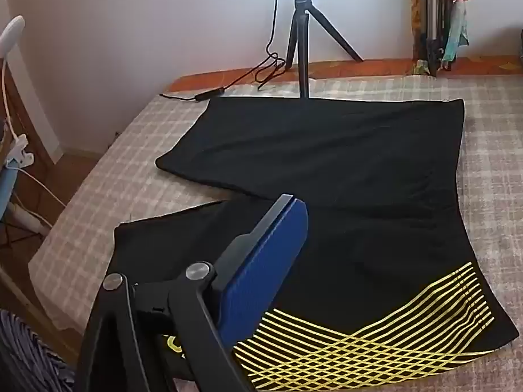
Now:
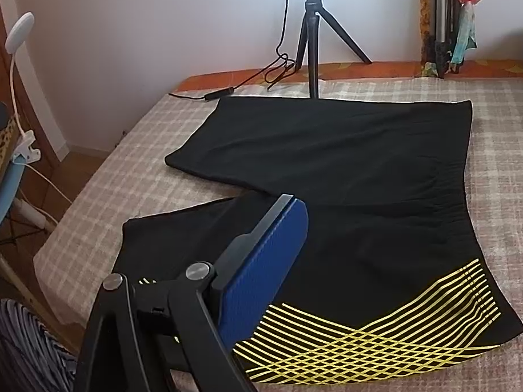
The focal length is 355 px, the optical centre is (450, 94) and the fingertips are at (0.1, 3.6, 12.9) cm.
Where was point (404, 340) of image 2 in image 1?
[396, 345]
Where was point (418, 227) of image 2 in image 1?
[410, 229]
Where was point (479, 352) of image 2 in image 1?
[473, 357]
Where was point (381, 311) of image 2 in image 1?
[374, 315]
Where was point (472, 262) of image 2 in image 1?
[465, 265]
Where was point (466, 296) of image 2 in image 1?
[459, 300]
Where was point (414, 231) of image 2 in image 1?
[406, 234]
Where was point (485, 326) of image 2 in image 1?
[479, 330]
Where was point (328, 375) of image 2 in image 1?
[321, 381]
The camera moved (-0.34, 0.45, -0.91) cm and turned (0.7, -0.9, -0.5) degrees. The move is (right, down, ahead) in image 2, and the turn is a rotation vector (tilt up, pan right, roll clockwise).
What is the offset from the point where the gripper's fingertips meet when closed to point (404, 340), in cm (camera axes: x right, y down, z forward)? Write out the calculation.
Match in image 1: (396, 345)
Lens distortion: too large to triangulate
Estimated depth ≈ 25.5 cm
Right of the camera ≈ -4.1 cm
Down from the camera ≈ 21.6 cm
Offset = (right, down, depth) - fingertips = (-4.1, 21.6, 25.5) - (0.1, 3.6, 12.9) = (-4.2, 18.0, 12.6) cm
If I closed now, would that point be between the fingertips? no
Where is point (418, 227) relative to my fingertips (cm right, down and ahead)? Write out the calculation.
Match in image 1: (410, 229)
Lens distortion: small
Without the rotation = (410, 229) rotated by (-0.7, 0.9, 0.5) degrees = (414, 233)
Parallax in y = 233 - 227 = 6 px, too small to triangulate
Estimated depth ≈ 36.2 cm
Right of the camera ≈ -3.5 cm
Down from the camera ≈ 14.3 cm
Offset = (right, down, depth) - fingertips = (-3.5, 14.3, 36.2) - (0.1, 3.6, 12.9) = (-3.6, 10.7, 23.3) cm
If I closed now, would that point be between the fingertips? no
